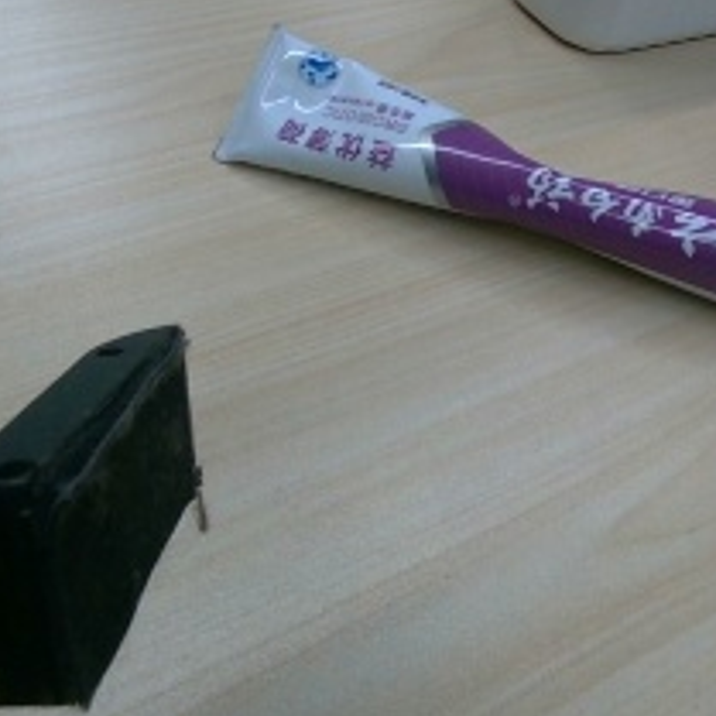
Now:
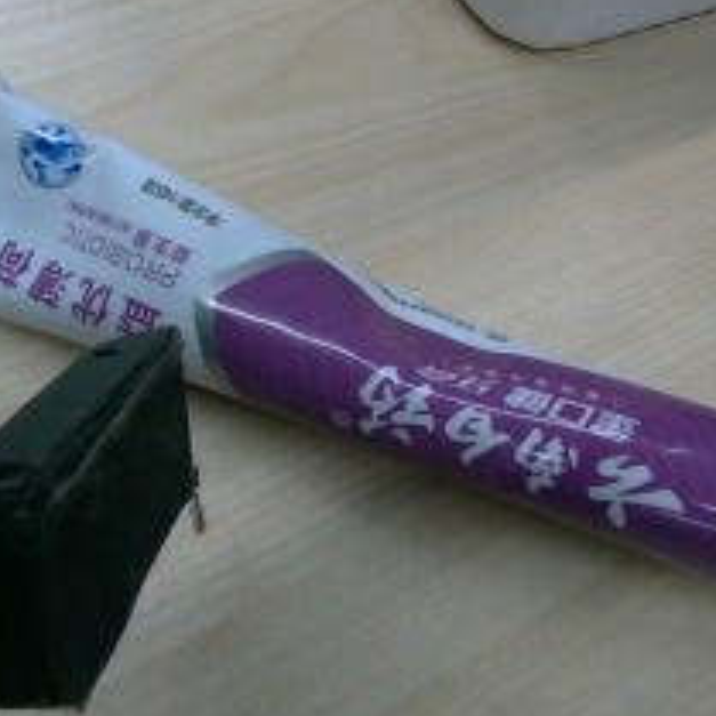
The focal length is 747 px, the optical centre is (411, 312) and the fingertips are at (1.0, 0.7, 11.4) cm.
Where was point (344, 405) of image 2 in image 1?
[517, 191]
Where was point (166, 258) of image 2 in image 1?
[398, 117]
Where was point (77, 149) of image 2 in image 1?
[334, 64]
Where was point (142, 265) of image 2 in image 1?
[383, 122]
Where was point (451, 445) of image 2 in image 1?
[584, 209]
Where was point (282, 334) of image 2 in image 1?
[475, 156]
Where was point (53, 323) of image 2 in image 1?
[318, 165]
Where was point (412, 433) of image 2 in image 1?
[560, 203]
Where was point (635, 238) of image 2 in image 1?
[677, 154]
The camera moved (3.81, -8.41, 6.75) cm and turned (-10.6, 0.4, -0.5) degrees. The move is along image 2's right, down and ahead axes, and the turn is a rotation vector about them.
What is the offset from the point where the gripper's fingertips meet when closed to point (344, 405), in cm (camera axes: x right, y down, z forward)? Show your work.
In image 1: (517, 191)
Lens distortion: small
Without the rotation = (517, 191) rotated by (10.6, -0.4, 0.5) degrees = (518, 44)
Parallax in y = 44 - 405 = -361 px
Pixels from centre = 44 - 312 = -268 px
Depth = (focal length * move down - pixels from centre * move ahead) / parallax = (747 * (-8.41) - (-268) * 6.75) / (-361) = (-6282.27 - (-1809)) / (-361) = -4473.27 / (-361) = 12.4 cm
Right of the camera = (x - centre x) * depth / focal length = (344 - 411) * 12.4 / 747 = -1.1 cm
Down from the camera = (y - centre y) * depth / focal length = (405 - 312) * 12.4 / 747 = 1.5 cm
Offset = (right, down, depth) - fingertips = (-1.1, 1.5, 12.4) - (1.0, 0.7, 11.4) = (-2.1, 0.8, 1.0) cm
Between the fingers? maybe
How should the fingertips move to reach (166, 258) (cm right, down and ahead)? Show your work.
In image 1: (398, 117)
Lens distortion: small
Without the rotation = (398, 117) rotated by (10.6, -0.4, 0.5) degrees = (394, -40)
Parallax in y = -40 - 258 = -298 px
Pixels from centre = -40 - 312 = -352 px
Depth = (focal length * move down - pixels from centre * move ahead) / parallax = (747 * (-8.41) - (-352) * 6.75) / (-298) = (-6282.27 - (-2376)) / (-298) = -3906.27 / (-298) = 13.1 cm
Right of the camera = (x - centre x) * depth / focal length = (166 - 411) * 13.1 / 747 = -4.3 cm
Down from the camera = (y - centre y) * depth / focal length = (258 - 312) * 13.1 / 747 = -0.9 cm
Offset = (right, down, depth) - fingertips = (-4.3, -0.9, 13.1) - (1.0, 0.7, 11.4) = (-5.3, -1.6, 1.7) cm
Between the fingers? no
